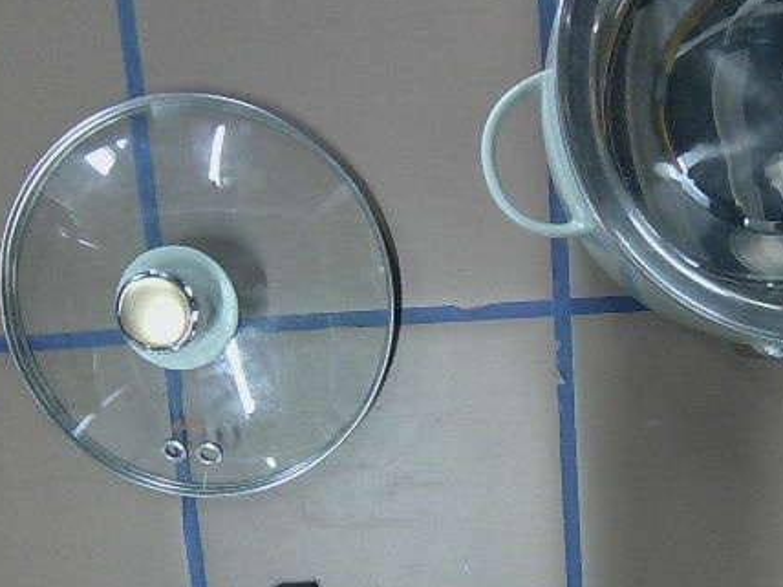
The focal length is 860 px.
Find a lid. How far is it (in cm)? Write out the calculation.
Position in the image: (198, 266)
Endpoints: (53, 148), (342, 437)
Size in pixels = sqrt((342 - 53)^2 + (437 - 148)^2) = 409 px
Actual size ≈ 23.6 cm
Distance from the camera = focal length * actual size / size in pixels = 860 * 23.6 / 409 = 49.6 cm
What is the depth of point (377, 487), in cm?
52.6
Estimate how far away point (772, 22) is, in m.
0.440
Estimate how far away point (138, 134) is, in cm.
49.4
